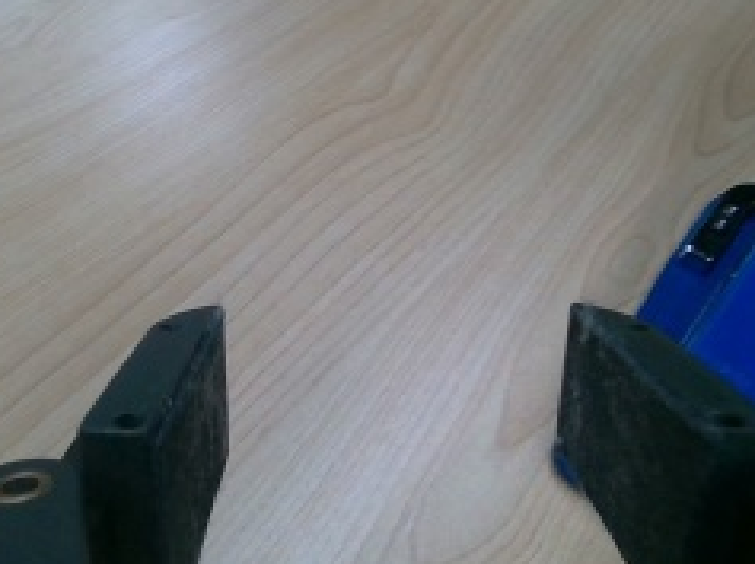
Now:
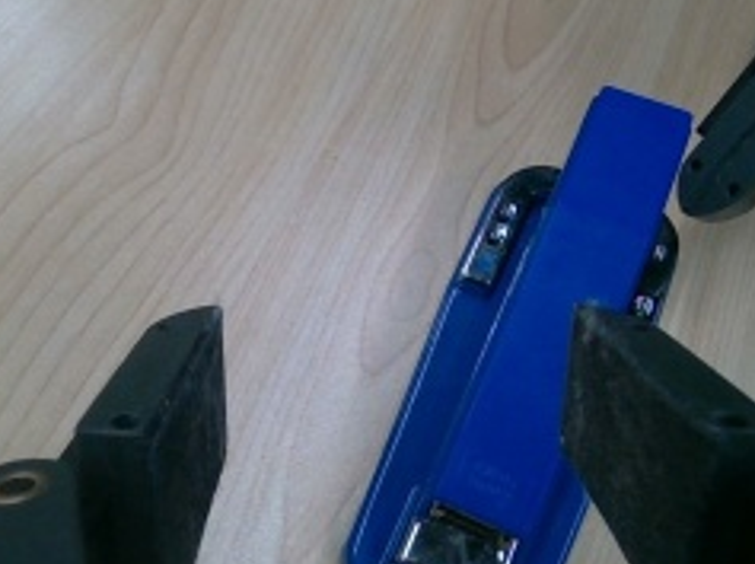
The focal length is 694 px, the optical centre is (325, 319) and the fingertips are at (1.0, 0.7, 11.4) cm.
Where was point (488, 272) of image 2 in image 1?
[711, 252]
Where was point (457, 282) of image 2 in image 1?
[678, 257]
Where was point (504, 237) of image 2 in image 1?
[725, 229]
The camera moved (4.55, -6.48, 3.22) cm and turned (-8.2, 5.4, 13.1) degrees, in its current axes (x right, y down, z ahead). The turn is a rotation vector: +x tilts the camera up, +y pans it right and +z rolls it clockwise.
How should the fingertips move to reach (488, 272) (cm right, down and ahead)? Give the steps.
Same point in image 1: (711, 252)
Lens distortion: small
With the camera's turn undone = (711, 252) rotated by (8.2, -5.4, -13.1) degrees = (605, 77)
Parallax in y = 77 − 272 = -195 px
Pixels from centre = 77 − 319 = -242 px
Depth = (focal length × move down − pixels from centre × move ahead) / parallax = (694 × (-6.48) − (-242) × 3.22) / (-195) = (-4497.12 − (-779.24)) / (-195) = -3717.88 / (-195) = 19.1 cm
Right of the camera = (x − centre x) × depth / focal length = (488 − 325) × 19.1 / 694 = 4.5 cm
Down from the camera = (y − centre y) × depth / focal length = (272 − 319) × 19.1 / 694 = -1.3 cm
Offset = (right, down, depth) − fingertips = (4.5, -1.3, 19.1) − (1.0, 0.7, 11.4) = (3.5, -2.0, 7.7) cm
Between the fingers? no
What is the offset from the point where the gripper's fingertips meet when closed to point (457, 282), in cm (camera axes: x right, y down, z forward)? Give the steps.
Same point in image 1: (678, 257)
Lens distortion: small
With the camera's turn undone = (678, 257) rotated by (8.2, -5.4, -13.1) degrees = (575, 89)
Parallax in y = 89 − 282 = -193 px
Pixels from centre = 89 − 319 = -230 px
Depth = (focal length × move down − pixels from centre × move ahead) / parallax = (694 × (-6.48) − (-230) × 3.22) / (-193) = (-4497.12 − (-740.6)) / (-193) = -3756.52 / (-193) = 19.5 cm
Right of the camera = (x − centre x) × depth / focal length = (457 − 325) × 19.5 / 694 = 3.7 cm
Down from the camera = (y − centre y) × depth / focal length = (282 − 319) × 19.5 / 694 = -1.0 cm
Offset = (right, down, depth) − fingertips = (3.7, -1.0, 19.5) − (1.0, 0.7, 11.4) = (2.7, -1.7, 8.1) cm
Between the fingers? no
